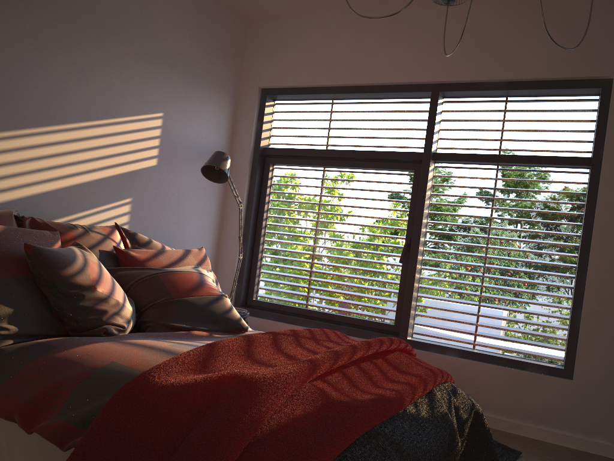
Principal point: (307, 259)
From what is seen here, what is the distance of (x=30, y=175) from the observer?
296 centimetres

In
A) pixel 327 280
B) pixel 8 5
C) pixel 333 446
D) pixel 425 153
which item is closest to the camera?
pixel 333 446

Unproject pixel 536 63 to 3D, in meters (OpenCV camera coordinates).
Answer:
(1.53, -1.31, 3.54)

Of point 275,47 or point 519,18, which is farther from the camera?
point 275,47

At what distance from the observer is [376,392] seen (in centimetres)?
199

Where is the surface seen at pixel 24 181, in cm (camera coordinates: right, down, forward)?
(-156, -43, 293)

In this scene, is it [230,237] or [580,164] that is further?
[230,237]

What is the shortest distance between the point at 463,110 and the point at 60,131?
2.73 meters

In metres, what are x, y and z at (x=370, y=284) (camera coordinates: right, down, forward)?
(0.50, 0.20, 4.17)

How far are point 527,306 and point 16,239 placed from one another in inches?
123

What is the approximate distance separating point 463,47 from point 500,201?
44.3 inches

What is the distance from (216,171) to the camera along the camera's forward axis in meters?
3.68

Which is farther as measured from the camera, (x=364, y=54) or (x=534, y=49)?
(x=364, y=54)

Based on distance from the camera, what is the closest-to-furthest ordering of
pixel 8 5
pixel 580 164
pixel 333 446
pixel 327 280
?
pixel 333 446, pixel 8 5, pixel 580 164, pixel 327 280

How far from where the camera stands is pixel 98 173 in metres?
3.37

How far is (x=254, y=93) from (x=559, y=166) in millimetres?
2478

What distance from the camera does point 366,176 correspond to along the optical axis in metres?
4.22

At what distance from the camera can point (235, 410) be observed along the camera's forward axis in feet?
4.85

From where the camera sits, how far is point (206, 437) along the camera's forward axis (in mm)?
1401

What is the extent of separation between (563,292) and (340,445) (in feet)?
8.68

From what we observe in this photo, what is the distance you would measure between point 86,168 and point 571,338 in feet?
10.7

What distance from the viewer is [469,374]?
3635 millimetres

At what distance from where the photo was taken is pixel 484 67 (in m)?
3.69
